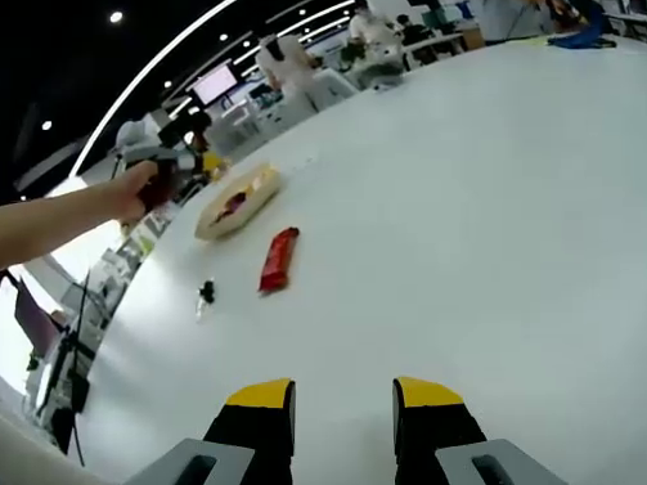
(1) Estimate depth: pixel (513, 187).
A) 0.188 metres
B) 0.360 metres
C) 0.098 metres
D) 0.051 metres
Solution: A) 0.188 metres
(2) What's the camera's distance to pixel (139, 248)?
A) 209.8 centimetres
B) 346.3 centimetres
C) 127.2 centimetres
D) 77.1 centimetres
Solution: B) 346.3 centimetres
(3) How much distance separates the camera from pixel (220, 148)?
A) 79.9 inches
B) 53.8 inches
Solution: A) 79.9 inches
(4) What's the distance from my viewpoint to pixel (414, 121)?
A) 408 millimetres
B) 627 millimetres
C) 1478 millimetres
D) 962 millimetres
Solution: A) 408 millimetres
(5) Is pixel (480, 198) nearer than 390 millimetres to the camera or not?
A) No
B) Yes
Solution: B) Yes
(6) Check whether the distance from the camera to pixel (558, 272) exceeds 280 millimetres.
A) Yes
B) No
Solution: B) No
